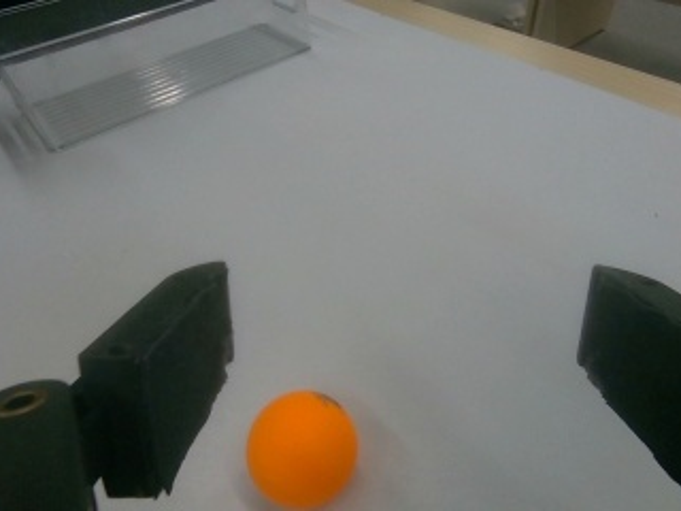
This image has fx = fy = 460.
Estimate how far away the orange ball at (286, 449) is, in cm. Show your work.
Real size ≈ 3.8 cm
Opposite edges: (247, 449), (356, 449)
Size in the image = 356 - 247 = 109 px
Distance = focal length * real size / size in the image = 460 * 3.8 / 109 = 16.0 cm
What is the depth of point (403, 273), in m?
0.253
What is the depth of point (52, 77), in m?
0.329
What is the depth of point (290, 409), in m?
0.166
